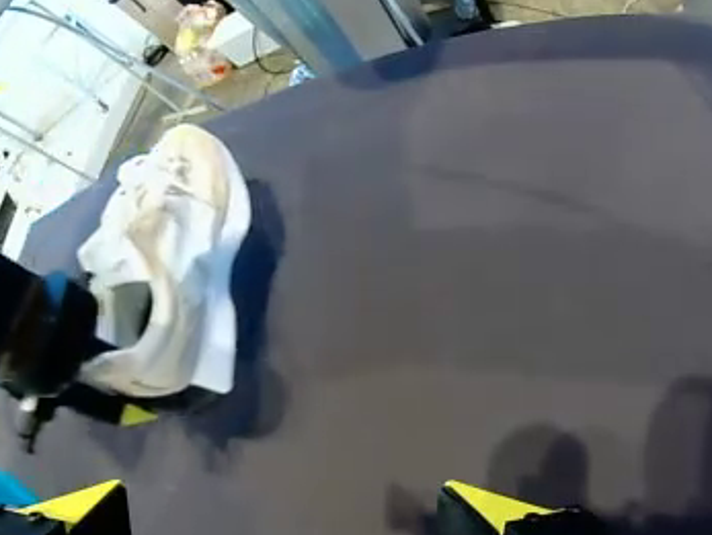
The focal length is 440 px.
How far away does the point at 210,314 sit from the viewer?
340 mm

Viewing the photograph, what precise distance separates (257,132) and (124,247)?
12.33 inches

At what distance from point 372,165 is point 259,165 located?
6.44 inches

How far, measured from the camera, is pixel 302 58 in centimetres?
91.6

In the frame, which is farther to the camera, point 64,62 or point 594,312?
point 64,62

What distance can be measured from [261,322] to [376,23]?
0.705m

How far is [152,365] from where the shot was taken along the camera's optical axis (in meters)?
0.289

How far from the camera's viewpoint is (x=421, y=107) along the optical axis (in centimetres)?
44.8

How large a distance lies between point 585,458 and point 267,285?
33.3cm

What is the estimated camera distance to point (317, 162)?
0.482m

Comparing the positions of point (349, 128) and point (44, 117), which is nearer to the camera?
point (349, 128)

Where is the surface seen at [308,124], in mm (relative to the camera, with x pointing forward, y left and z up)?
(520, 54, 180)

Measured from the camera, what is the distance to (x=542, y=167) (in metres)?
0.355

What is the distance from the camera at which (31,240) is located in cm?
90.0

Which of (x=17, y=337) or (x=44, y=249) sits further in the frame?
(x=44, y=249)

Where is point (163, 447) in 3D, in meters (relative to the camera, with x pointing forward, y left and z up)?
(0.411, 0.208, -0.196)

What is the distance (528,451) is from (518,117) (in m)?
0.299

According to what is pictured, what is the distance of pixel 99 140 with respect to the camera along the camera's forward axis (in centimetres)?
267.8

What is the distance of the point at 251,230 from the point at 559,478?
39.6cm

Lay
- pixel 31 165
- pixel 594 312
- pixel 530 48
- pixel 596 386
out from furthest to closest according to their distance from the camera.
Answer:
pixel 31 165, pixel 530 48, pixel 594 312, pixel 596 386

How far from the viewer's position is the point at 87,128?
2934 mm

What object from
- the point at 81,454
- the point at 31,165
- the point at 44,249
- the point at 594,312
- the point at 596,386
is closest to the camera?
the point at 596,386

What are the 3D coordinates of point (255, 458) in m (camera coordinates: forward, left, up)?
(0.357, 0.088, -0.172)
